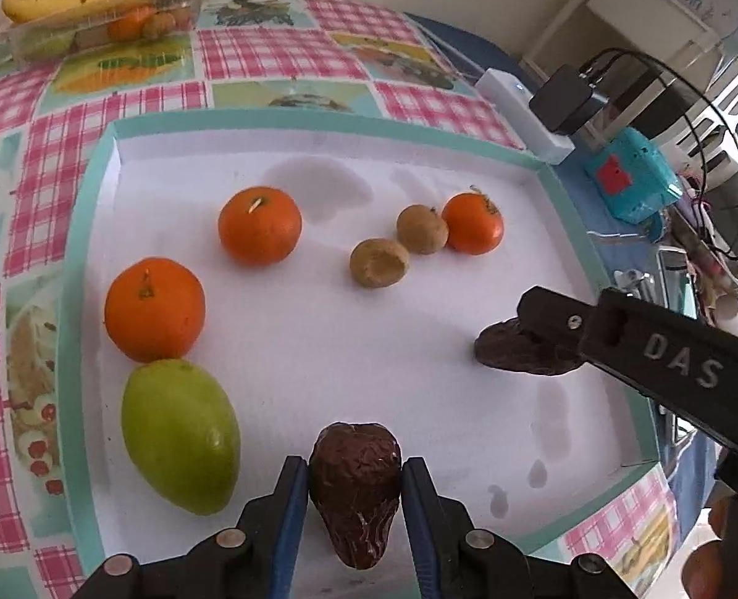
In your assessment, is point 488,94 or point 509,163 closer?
point 509,163

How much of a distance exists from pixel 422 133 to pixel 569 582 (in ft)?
0.768

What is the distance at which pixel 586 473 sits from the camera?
7.28 inches

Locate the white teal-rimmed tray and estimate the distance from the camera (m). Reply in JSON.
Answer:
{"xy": [87, 277], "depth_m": 0.126}

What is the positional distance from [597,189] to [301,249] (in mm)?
354

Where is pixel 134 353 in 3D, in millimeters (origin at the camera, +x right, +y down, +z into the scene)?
(-82, 16, 114)

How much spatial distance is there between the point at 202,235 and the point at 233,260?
0.020 meters

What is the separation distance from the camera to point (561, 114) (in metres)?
0.292

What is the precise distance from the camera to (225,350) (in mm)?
145

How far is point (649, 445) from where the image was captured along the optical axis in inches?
7.27

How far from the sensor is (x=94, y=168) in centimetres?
13.4

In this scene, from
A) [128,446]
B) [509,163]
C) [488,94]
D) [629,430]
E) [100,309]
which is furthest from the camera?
[488,94]

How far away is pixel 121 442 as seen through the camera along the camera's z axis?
11.4cm

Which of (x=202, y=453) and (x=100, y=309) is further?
(x=100, y=309)

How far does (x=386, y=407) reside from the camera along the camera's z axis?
159 millimetres

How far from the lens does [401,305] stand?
185 mm

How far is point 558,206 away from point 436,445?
0.205 meters

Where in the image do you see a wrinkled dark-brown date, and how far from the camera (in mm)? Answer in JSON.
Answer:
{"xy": [356, 491], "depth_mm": 102}

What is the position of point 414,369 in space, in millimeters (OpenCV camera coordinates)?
(21, 32, 172)
